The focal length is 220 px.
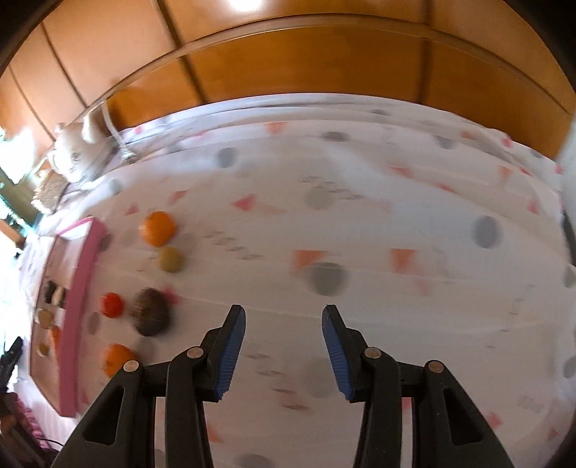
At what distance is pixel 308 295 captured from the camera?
178 mm

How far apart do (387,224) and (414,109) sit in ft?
0.763

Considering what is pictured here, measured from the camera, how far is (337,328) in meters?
0.093

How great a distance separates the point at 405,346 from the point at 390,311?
3.3 centimetres

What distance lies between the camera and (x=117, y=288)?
0.700ft

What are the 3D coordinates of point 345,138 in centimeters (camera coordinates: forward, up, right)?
(23.0, 13.3, 7.3)

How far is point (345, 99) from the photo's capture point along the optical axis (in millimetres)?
278

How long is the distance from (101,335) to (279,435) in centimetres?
22.8

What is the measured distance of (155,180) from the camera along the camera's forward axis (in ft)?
0.959

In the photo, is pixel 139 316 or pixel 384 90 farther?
pixel 384 90

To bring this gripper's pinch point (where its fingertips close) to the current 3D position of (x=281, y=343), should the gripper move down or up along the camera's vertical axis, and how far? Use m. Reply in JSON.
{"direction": "down", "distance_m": 0.037}

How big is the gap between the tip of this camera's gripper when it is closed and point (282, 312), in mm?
48

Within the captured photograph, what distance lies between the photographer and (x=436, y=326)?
143mm

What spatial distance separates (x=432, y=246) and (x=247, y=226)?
18.5cm

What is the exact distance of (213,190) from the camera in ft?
0.845

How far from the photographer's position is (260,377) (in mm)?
152

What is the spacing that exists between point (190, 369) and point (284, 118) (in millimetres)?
326

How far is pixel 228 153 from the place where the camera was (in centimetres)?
27.0

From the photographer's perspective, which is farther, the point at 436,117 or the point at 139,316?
the point at 436,117

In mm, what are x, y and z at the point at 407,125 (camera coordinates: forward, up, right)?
(248, 182, 181)

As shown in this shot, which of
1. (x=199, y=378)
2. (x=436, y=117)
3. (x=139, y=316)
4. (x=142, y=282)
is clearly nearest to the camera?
(x=199, y=378)

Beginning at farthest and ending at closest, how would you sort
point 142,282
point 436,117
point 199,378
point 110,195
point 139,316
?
point 110,195, point 436,117, point 142,282, point 139,316, point 199,378

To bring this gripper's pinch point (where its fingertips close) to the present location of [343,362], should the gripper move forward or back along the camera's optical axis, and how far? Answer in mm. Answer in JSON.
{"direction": "back", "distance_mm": 55}

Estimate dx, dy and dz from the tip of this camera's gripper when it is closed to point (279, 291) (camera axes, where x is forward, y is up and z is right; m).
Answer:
(0.055, 0.002, -0.004)

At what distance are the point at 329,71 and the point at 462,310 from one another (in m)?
0.359

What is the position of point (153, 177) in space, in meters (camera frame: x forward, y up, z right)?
(0.293, 0.116, -0.206)

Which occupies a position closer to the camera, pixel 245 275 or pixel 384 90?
pixel 245 275
